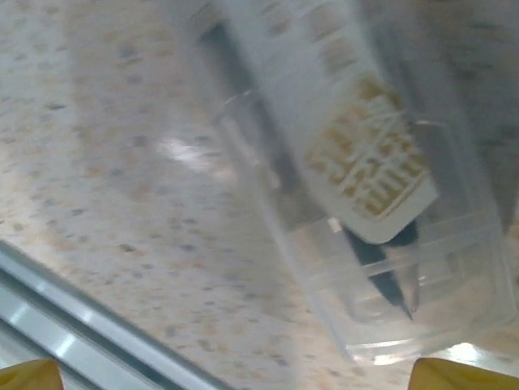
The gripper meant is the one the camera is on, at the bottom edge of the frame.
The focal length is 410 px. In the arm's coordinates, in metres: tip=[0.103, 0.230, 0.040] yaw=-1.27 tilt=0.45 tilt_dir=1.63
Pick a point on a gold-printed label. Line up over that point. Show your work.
Gold-printed label: at (352, 173)
Where the gripper would land: (280, 311)
Offset right in the image ≈ 0.020 m
Offset up in the image ≈ 0.046 m
Image right, in the arm's axes = (cos(yaw), sin(yaw)) = (cos(-1.27), sin(-1.27)) = (0.296, -0.955)
Image up, in the arm's axes = (-sin(yaw), cos(yaw)) = (0.955, 0.296)
Move = offset right × image right + offset up × image up = 0.020 × (0.296, -0.955) + 0.046 × (0.955, 0.296) = (0.050, -0.005) m
Goal = tip + move = (0.103, 0.230) + (0.050, -0.005) = (0.153, 0.225) m
Distance to move = √(0.050² + (-0.005)²) = 0.050 m
Lined up before moving (within 0.02 m)? 0.050 ≥ 0.02, so no
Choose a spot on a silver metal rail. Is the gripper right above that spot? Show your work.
Silver metal rail: at (49, 318)
Where the gripper would land: (280, 311)
Offset right in the image ≈ -0.100 m
Offset up in the image ≈ -0.029 m
Image right, in the arm's axes = (cos(yaw), sin(yaw)) = (cos(-1.27), sin(-1.27)) = (0.296, -0.955)
Image up, in the arm's axes = (-sin(yaw), cos(yaw)) = (0.955, 0.296)
Move = offset right × image right + offset up × image up = -0.100 × (0.296, -0.955) + (-0.029) × (0.955, 0.296) = (-0.057, 0.087) m
Goal = tip + move = (0.103, 0.230) + (-0.057, 0.087) = (0.046, 0.317) m
Distance to move = √((-0.057)² + 0.087²) = 0.104 m
Lined up (within 0.02 m)? 0.104 ≥ 0.02, so no
